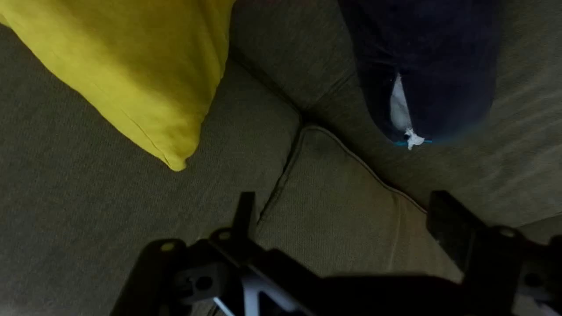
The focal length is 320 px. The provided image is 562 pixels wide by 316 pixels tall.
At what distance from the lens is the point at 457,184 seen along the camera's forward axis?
26.16 inches

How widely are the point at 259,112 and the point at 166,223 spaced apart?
21.9cm

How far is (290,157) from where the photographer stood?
0.53 m

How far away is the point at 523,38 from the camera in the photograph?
470 millimetres

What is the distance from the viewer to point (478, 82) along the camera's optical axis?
15.28 inches

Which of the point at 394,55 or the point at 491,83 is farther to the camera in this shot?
the point at 491,83

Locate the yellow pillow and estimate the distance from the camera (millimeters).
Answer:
(145, 79), 275 millimeters

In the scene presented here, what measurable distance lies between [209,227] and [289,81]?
287 mm

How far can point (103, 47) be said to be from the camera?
25.7cm

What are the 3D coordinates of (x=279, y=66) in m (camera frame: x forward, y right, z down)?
(0.547, -0.008, -0.160)

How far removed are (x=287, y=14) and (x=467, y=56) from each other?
0.847 feet

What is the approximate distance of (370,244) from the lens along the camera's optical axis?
0.55 m

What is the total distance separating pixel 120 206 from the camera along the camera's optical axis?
1.230 ft

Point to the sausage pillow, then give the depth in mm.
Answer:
[443,66], 367 mm

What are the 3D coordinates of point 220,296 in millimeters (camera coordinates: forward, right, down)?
(114, -22, 48)

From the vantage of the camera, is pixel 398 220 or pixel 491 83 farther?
pixel 398 220

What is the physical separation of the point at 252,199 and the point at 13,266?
0.33 m

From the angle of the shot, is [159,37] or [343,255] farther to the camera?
[343,255]

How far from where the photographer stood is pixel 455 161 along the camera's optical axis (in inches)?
24.69
